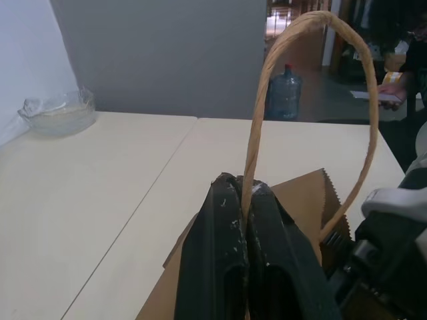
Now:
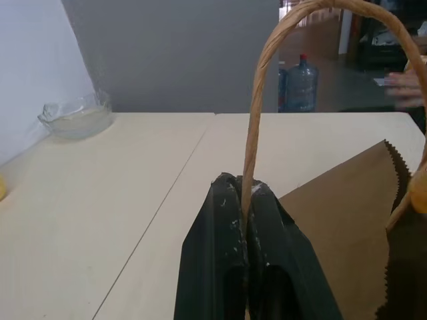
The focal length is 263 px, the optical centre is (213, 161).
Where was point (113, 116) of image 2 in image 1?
[96, 114]
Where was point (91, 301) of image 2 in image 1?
[63, 296]
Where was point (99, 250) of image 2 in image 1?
[74, 247]
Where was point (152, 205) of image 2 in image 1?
[130, 204]
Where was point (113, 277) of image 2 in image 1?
[87, 273]
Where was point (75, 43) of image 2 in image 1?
[61, 39]
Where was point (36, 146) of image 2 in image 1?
[14, 141]
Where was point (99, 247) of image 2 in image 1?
[74, 244]
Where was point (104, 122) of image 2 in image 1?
[86, 120]
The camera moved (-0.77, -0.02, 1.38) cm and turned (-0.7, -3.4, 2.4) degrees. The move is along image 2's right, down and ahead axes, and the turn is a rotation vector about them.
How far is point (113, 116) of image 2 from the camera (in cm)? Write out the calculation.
Match in image 1: (96, 114)
Lens distortion: small
With the camera's turn undone = (96, 114) rotated by (0.7, 3.4, -2.4) degrees = (112, 116)
Disparity in x = 112 - 113 = -1 px, too small to triangulate
Depth by eye ~ 68.5 cm
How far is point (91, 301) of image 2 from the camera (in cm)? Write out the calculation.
Match in image 1: (63, 296)
Lens distortion: small
With the camera's turn undone = (63, 296) rotated by (0.7, 3.4, -2.4) degrees = (89, 294)
Disparity in y = 294 - 301 = -7 px, too small to triangulate
Depth by eye ~ 26.7 cm
